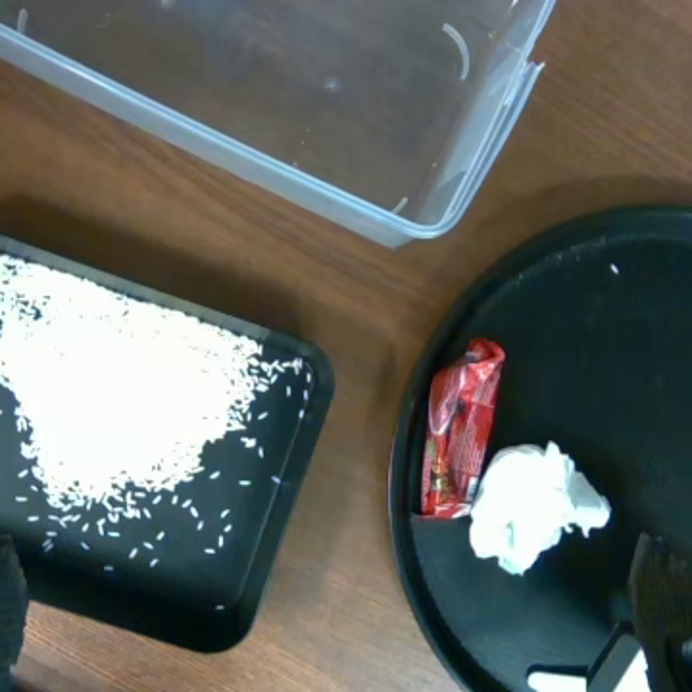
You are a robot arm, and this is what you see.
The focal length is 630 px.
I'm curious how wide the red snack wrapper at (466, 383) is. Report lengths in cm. Roughly 3.7 cm.
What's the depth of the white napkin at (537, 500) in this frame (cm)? 37.2 cm, roughly.
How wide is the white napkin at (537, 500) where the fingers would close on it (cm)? Looks like 7.6 cm.
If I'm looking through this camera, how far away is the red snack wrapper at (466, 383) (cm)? Depth: 38.2 cm.
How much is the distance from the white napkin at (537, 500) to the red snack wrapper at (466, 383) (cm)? It comes to 8.1 cm.
